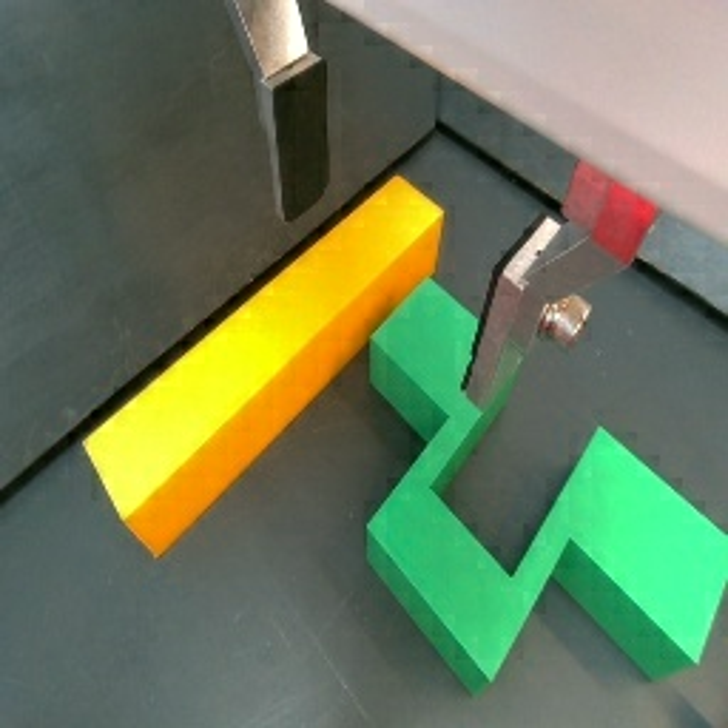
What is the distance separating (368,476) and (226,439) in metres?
0.07

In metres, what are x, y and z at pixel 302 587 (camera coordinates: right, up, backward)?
(-0.023, -0.073, -0.198)

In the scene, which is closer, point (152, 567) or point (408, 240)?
point (152, 567)

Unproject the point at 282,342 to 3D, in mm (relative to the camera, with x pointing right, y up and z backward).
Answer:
(-35, 9, -213)

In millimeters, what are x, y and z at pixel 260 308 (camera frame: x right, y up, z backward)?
(-48, 22, -223)

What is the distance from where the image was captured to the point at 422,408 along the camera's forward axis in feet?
0.71

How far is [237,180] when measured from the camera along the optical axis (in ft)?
0.85

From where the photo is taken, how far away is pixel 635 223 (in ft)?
0.28

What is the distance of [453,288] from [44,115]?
0.713 ft

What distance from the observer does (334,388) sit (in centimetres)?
24.6

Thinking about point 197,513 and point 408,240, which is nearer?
point 197,513

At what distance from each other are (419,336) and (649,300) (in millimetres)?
161

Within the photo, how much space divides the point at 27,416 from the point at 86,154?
98 millimetres

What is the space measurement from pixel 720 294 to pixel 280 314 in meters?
0.26

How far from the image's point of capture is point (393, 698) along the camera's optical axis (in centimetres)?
17.8

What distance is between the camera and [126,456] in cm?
18.6

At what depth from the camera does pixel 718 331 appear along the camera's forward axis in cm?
26.3

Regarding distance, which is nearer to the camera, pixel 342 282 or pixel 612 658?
pixel 612 658

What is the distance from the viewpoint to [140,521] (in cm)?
18.1

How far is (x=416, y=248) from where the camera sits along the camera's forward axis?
0.25 m

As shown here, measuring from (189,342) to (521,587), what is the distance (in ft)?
0.65
